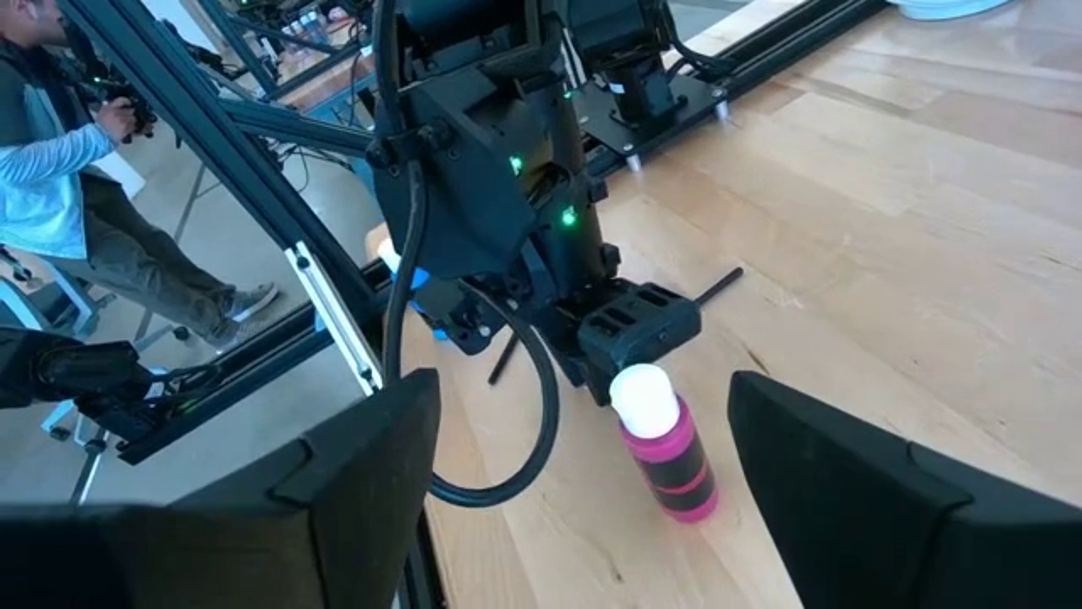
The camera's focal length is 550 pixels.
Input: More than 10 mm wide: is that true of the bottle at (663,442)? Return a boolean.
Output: true
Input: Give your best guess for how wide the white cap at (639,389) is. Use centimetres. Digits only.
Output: 2.6
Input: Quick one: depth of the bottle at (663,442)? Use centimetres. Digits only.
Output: 24.7
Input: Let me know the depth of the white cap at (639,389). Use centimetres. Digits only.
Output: 23.7
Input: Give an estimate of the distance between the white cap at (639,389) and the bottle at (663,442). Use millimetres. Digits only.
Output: 30
